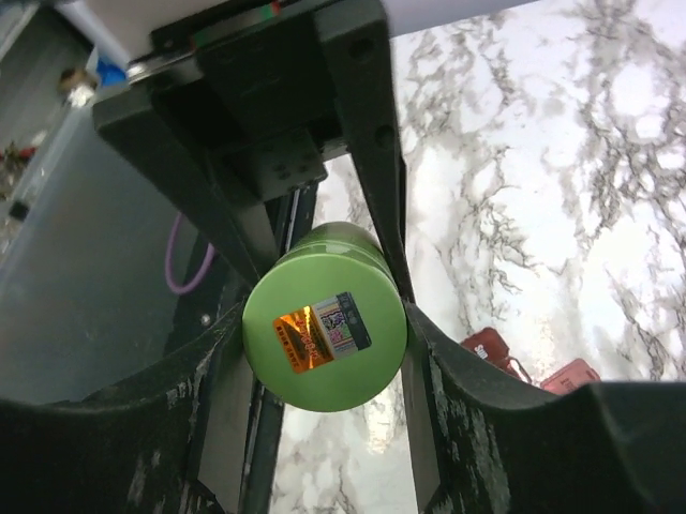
The range from the camera to the surface at (490, 127) is 473 millimetres.
The range from the camera to the surface at (139, 489) is 65 millimetres.
The range from the camera to the surface at (363, 457) is 349 millimetres.
The range from the camera to the surface at (46, 298) is 578 millimetres.
The range from the camera to the surface at (500, 107) is 483 millimetres.
The range from the camera to the surface at (299, 119) is 166 millimetres.
The surface at (0, 296) appears at a camera distance of 615 millimetres.
